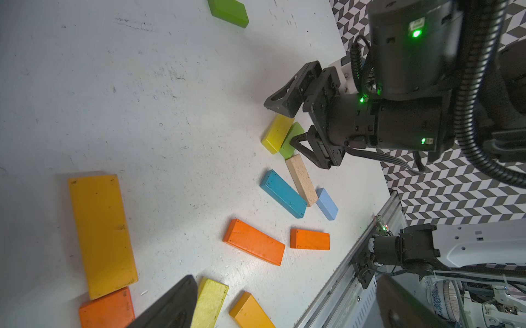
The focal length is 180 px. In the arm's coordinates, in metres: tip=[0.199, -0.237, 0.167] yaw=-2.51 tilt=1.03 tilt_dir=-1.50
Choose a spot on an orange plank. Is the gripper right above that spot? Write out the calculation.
Orange plank: pixel (243, 236)
Spot straight below the gripper: (188, 260)
Error right in the image ≈ 0.060 m
Error up in the image ≈ 0.024 m
Image right, in the arm's axes = (cos(yaw), sin(yaw)) = (cos(-2.51), sin(-2.51)) = (-0.807, -0.590)
Image up, in the arm's axes = (-sin(yaw), cos(yaw)) = (0.590, -0.807)
Move = error right * image right + error up * image up = 0.060 * (-0.807, -0.590) + 0.024 * (0.590, -0.807) = (-0.034, -0.055) m
Target = tip + move = (0.199, -0.237) + (-0.034, -0.055) = (0.165, -0.292) m
Distance to move = sqrt((-0.034)^2 + (-0.055)^2) = 0.065 m
Lined up (within 0.02 m)? 0.065 >= 0.02, so no
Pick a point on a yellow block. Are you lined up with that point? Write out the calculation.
Yellow block: pixel (103, 233)
Spot straight below the gripper: (188, 260)
Error right in the image ≈ -0.074 m
Error up in the image ≈ 0.024 m
Image right, in the arm's axes = (cos(yaw), sin(yaw)) = (cos(-2.51), sin(-2.51)) = (-0.807, -0.590)
Image up, in the arm's axes = (-sin(yaw), cos(yaw)) = (0.590, -0.807)
Move = error right * image right + error up * image up = -0.074 * (-0.807, -0.590) + 0.024 * (0.590, -0.807) = (0.074, 0.024) m
Target = tip + move = (0.199, -0.237) + (0.074, 0.024) = (0.273, -0.213) m
Distance to move = sqrt(0.074^2 + 0.024^2) = 0.078 m
Lined up (within 0.02 m)? 0.078 >= 0.02, so no
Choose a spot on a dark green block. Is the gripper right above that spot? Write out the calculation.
Dark green block: pixel (229, 10)
Spot straight below the gripper: (188, 260)
Error right in the image ≈ 0.001 m
Error up in the image ≈ 0.341 m
Image right, in the arm's axes = (cos(yaw), sin(yaw)) = (cos(-2.51), sin(-2.51)) = (-0.807, -0.590)
Image up, in the arm's axes = (-sin(yaw), cos(yaw)) = (0.590, -0.807)
Move = error right * image right + error up * image up = 0.001 * (-0.807, -0.590) + 0.341 * (0.590, -0.807) = (0.200, -0.276) m
Target = tip + move = (0.199, -0.237) + (0.200, -0.276) = (0.399, -0.513) m
Distance to move = sqrt(0.200^2 + (-0.276)^2) = 0.341 m
Lined up (within 0.02 m)? 0.341 >= 0.02, so no
